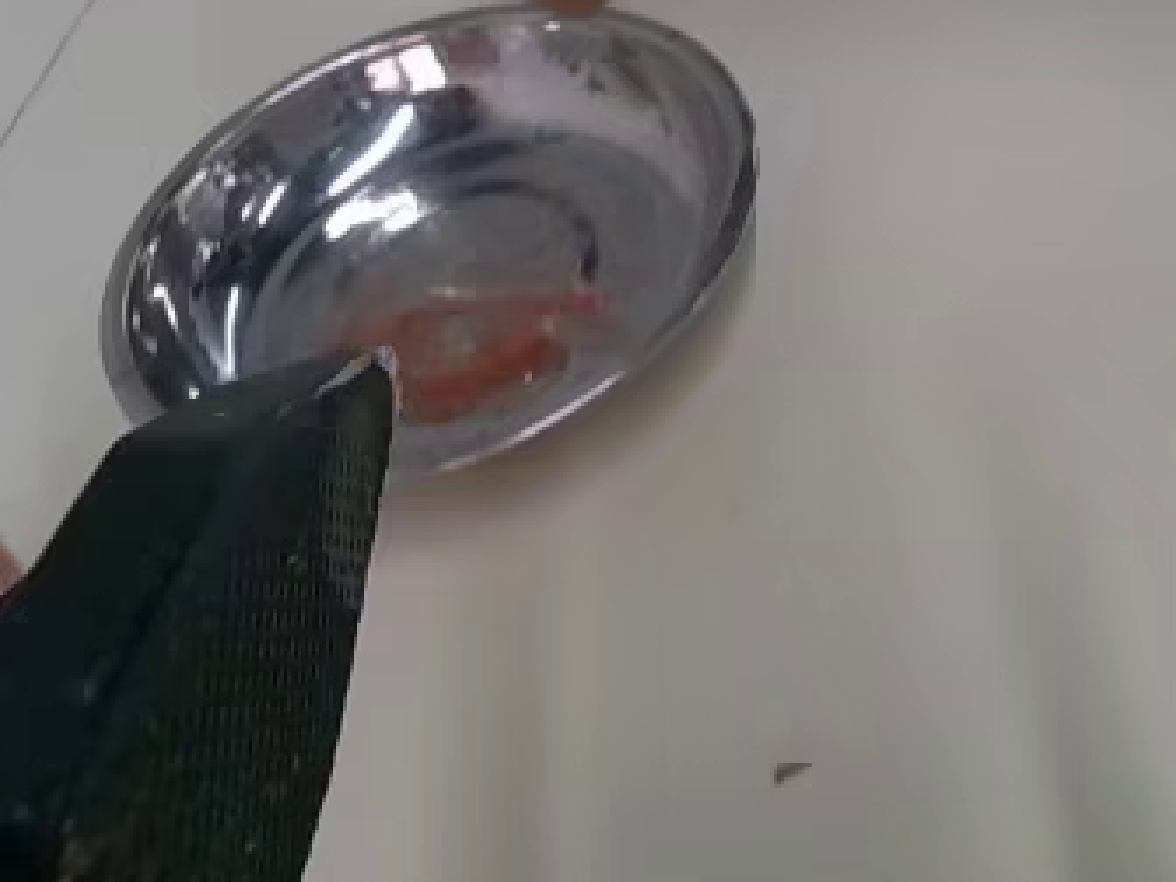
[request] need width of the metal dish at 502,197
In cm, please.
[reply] 14.0 cm
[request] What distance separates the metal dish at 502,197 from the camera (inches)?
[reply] 12.4 in
